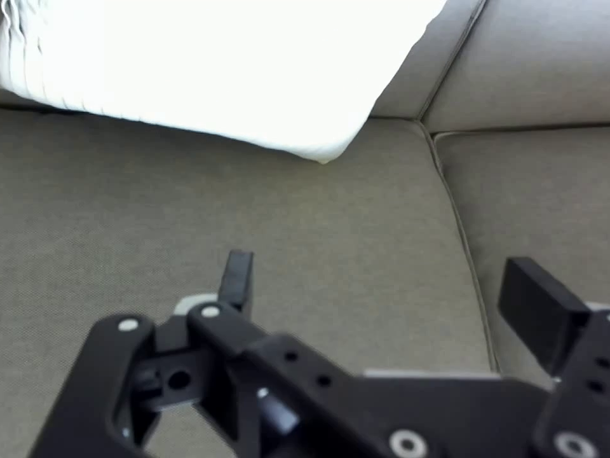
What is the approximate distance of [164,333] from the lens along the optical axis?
11.3cm

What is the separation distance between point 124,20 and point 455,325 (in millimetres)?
385

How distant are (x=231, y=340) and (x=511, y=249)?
485mm

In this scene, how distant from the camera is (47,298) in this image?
0.336 meters

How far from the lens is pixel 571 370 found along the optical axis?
0.302ft

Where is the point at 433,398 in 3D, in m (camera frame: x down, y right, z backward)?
(0.033, 0.025, -0.091)

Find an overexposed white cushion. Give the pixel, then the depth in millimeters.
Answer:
(227, 63), 333 millimeters

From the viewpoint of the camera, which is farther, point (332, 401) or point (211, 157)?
point (211, 157)

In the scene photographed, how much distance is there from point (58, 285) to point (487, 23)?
0.464 m

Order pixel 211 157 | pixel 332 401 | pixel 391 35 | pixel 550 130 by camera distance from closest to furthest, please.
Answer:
pixel 332 401
pixel 391 35
pixel 211 157
pixel 550 130

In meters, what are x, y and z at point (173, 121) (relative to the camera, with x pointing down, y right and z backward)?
(-0.083, -0.102, -0.355)

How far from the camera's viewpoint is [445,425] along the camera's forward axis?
83 millimetres

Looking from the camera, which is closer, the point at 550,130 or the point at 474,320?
the point at 474,320

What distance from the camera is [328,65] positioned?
35.3cm

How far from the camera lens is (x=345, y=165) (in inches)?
19.97

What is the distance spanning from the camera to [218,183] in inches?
17.19

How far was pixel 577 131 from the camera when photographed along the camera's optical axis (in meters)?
0.653

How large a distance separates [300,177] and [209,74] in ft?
0.545
